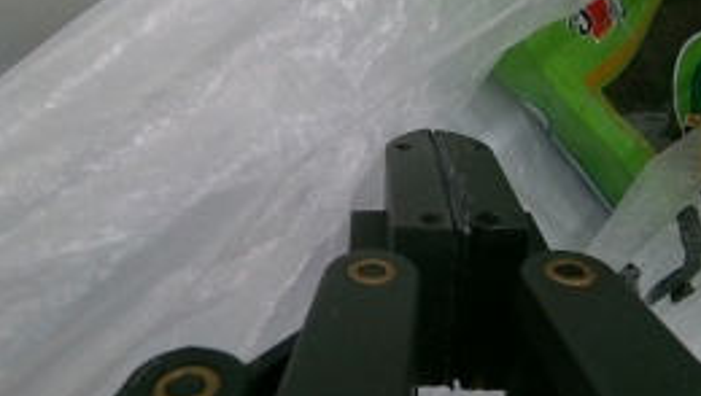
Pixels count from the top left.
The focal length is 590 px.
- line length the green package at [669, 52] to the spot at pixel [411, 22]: 2.7 inches
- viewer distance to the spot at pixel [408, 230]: 3.2 inches
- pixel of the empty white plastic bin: No empty white plastic bin in this image
